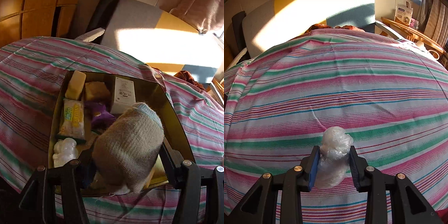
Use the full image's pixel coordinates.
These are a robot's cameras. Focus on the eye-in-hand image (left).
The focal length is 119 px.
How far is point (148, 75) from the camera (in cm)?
47.0
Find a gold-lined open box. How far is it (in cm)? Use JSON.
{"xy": [171, 112], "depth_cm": 30.6}
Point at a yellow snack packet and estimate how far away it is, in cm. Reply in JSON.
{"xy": [73, 121], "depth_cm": 20.9}
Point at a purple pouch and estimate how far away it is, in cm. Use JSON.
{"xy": [102, 115], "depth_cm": 24.1}
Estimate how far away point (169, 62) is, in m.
0.957
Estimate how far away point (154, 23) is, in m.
0.785
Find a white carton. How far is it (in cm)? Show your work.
Position in the image: (124, 94)
Opposite edges: (113, 95), (135, 99)
Size in the image = sqrt((135 - 113)^2 + (99 - 95)^2) = 22 px
Physical size: about 5.1 cm
Depth = focal length * physical size / size in the image = 119 * 5.1 / 22 = 27.6 cm
